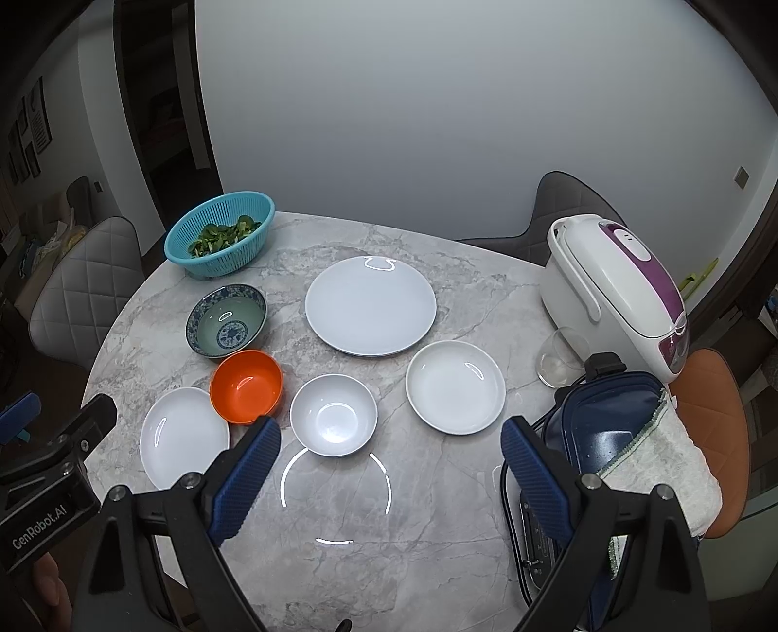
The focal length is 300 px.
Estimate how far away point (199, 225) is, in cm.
57.1
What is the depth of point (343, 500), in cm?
33.9
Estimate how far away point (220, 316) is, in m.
0.465
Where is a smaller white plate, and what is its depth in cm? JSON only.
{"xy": [184, 436], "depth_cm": 35.7}
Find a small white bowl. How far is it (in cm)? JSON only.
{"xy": [333, 414], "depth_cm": 40.4}
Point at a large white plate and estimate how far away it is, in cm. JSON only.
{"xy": [371, 305], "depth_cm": 51.3}
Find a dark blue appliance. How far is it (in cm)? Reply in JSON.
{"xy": [603, 418], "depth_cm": 24.8}
